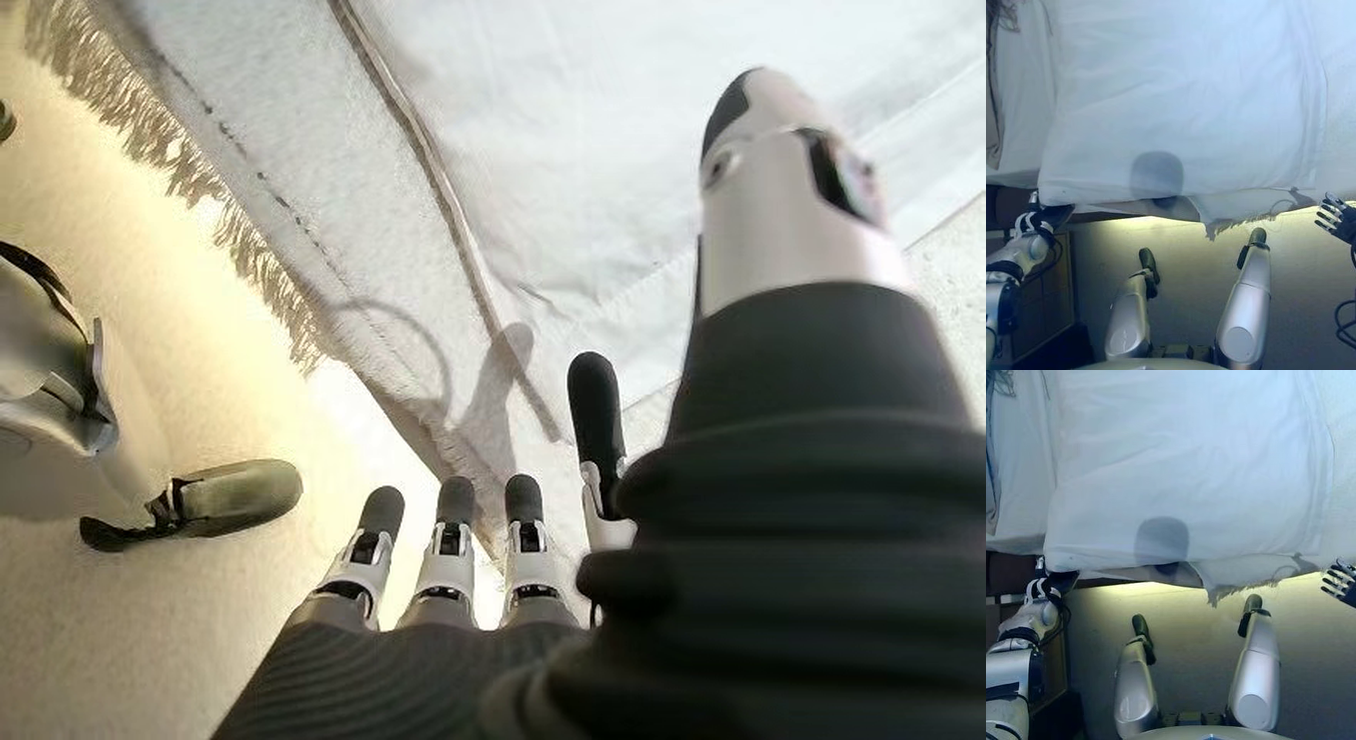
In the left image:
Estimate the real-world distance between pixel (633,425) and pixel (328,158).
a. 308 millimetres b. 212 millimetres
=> b. 212 millimetres
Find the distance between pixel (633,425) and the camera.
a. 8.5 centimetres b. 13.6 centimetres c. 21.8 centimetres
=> c. 21.8 centimetres
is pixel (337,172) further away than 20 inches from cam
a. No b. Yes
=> a. No
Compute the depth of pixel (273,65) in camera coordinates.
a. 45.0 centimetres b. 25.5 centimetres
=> b. 25.5 centimetres
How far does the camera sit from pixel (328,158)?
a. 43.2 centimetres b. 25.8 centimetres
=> b. 25.8 centimetres
